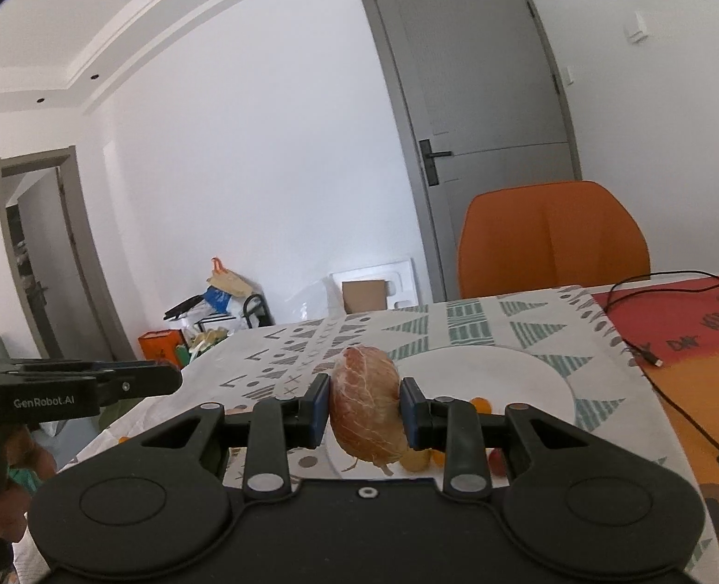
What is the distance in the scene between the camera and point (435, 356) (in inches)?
13.85

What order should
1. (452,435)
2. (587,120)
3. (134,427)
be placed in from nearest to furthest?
1. (452,435)
2. (134,427)
3. (587,120)

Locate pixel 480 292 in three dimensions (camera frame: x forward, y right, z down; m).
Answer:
(0.720, 0.262, 0.000)

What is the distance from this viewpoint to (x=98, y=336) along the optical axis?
2.298 metres

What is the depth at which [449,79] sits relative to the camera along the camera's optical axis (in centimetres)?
144.2

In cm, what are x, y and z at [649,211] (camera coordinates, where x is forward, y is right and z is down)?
(85.1, 98.6, -28.8)

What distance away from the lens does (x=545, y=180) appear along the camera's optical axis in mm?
1486

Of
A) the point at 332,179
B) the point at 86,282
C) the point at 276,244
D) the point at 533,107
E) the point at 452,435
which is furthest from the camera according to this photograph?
the point at 86,282

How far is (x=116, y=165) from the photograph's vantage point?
207.1 centimetres

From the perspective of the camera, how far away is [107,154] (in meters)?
2.058

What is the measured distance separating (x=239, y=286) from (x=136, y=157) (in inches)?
51.99

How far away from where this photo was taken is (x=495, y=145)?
149.9 cm

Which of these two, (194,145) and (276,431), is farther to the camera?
(194,145)

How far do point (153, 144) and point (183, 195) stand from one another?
48.7cm

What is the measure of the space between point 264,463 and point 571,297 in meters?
0.529

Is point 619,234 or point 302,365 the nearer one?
point 302,365

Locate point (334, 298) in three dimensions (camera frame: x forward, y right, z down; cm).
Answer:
(184.6, -13.1, 3.5)

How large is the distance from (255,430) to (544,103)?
1.860 m

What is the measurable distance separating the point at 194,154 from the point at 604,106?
221.6cm

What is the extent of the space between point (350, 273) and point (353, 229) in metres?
0.244

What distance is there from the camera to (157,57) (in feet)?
5.639

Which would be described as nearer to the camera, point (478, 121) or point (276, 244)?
point (478, 121)

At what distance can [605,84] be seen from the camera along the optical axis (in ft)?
2.860
